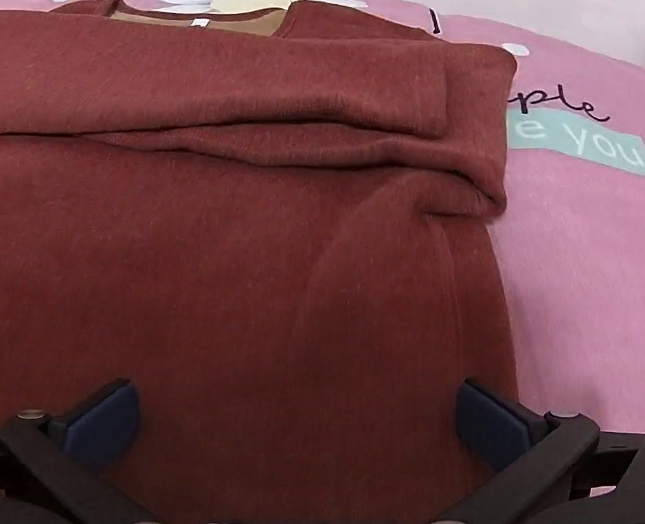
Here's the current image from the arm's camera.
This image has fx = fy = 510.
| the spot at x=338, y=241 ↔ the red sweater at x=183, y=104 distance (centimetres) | 11.3 |
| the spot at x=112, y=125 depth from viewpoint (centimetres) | 23.6 |
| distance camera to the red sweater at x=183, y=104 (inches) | 9.4 |
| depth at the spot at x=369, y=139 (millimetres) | 225 |
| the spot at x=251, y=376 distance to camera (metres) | 0.154 |
